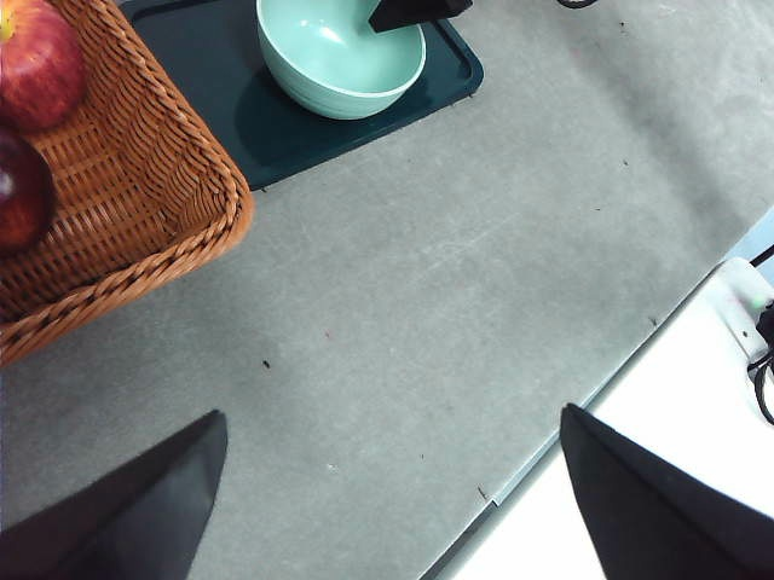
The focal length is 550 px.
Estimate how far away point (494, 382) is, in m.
0.386
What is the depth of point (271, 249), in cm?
36.4
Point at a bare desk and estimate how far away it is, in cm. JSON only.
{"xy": [460, 303], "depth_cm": 40.1}
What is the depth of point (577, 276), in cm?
45.2
